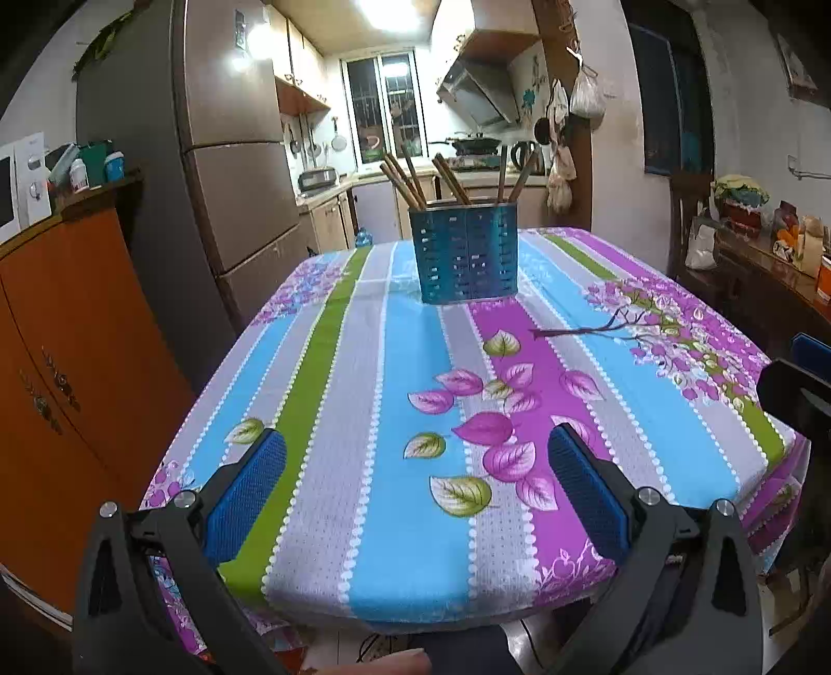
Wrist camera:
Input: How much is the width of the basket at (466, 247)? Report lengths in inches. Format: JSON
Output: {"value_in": 5.7}
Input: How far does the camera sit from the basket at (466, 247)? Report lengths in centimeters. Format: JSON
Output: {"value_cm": 41.2}
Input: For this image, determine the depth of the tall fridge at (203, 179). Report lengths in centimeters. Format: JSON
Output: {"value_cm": 56.8}
